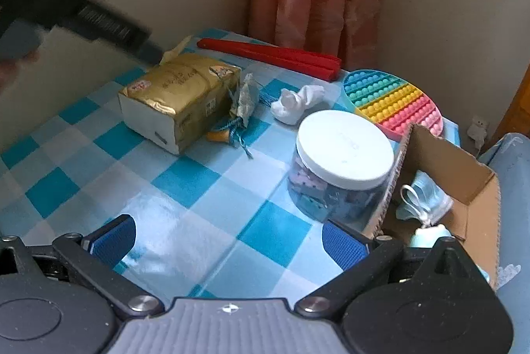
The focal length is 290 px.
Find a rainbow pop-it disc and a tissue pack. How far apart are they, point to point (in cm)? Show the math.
Rainbow pop-it disc: at (392, 103), depth ~ 43.2 cm
Tissue pack: at (178, 95), depth ~ 32.0 cm
Gap in the image plane ~ 33.3 cm
Depth gap = 43.2 - 32.0 = 11.2 cm
Distance = sqrt(gap in the image plane**2 + depth gap**2) = sqrt(33.3**2 + 11.2**2) = 35.1 cm
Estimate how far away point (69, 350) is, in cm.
3.7
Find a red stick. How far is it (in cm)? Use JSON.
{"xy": [273, 51], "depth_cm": 51.7}
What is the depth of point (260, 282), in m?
0.232
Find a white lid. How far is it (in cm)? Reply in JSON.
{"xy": [344, 153], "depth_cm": 25.1}
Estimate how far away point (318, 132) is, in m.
0.271
